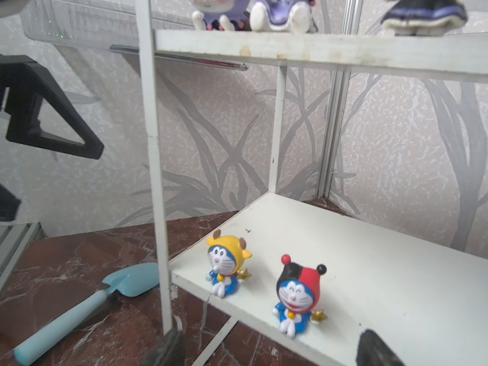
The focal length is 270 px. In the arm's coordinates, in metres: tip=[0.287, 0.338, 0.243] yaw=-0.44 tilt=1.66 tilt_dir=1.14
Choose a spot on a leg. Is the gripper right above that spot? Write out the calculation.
Leg: pixel (157, 175)
Where the gripper would land: below the image
Error right in the image ≈ -0.080 m
Error up in the image ≈ 0.117 m
Image right, in the arm's axes = (cos(yaw), sin(yaw)) = (cos(-0.44), sin(-0.44)) = (0.905, -0.426)
Image up, in the arm's axes = (-sin(yaw), cos(yaw)) = (0.426, 0.905)
Move = error right * image right + error up * image up = -0.080 * (0.905, -0.426) + 0.117 * (0.426, 0.905) = (-0.023, 0.140) m
Goal = tip + move = (0.287, 0.338) + (-0.023, 0.140) = (0.264, 0.478) m
Length of the move = sqrt((-0.023)^2 + 0.140^2) = 0.142 m
Lined up (within 0.02 m)? 0.142 >= 0.02, so no
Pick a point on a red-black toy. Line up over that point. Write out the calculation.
Red-black toy: pixel (297, 298)
Where the gripper would land: below the image
Error right in the image ≈ 0.024 m
Error up in the image ≈ 0.066 m
Image right, in the arm's axes = (cos(yaw), sin(yaw)) = (cos(-0.44), sin(-0.44)) = (0.905, -0.426)
Image up, in the arm's axes = (-sin(yaw), cos(yaw)) = (0.426, 0.905)
Move = error right * image right + error up * image up = 0.024 * (0.905, -0.426) + 0.066 * (0.426, 0.905) = (0.050, 0.050) m
Goal = tip + move = (0.287, 0.338) + (0.050, 0.050) = (0.337, 0.388) m
Length of the move = sqrt(0.050^2 + 0.050^2) = 0.071 m
Lined up already (within 0.02 m)? 0.071 >= 0.02, so no
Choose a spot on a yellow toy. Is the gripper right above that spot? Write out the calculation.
Yellow toy: pixel (226, 262)
Where the gripper would land: below the image
Error right in the image ≈ -0.025 m
Error up in the image ≈ 0.096 m
Image right, in the arm's axes = (cos(yaw), sin(yaw)) = (cos(-0.44), sin(-0.44)) = (0.905, -0.426)
Image up, in the arm's axes = (-sin(yaw), cos(yaw)) = (0.426, 0.905)
Move = error right * image right + error up * image up = -0.025 * (0.905, -0.426) + 0.096 * (0.426, 0.905) = (0.018, 0.098) m
Goal = tip + move = (0.287, 0.338) + (0.018, 0.098) = (0.305, 0.436) m
Length of the move = sqrt(0.018^2 + 0.098^2) = 0.100 m
Lined up (within 0.02 m)? 0.100 >= 0.02, so no
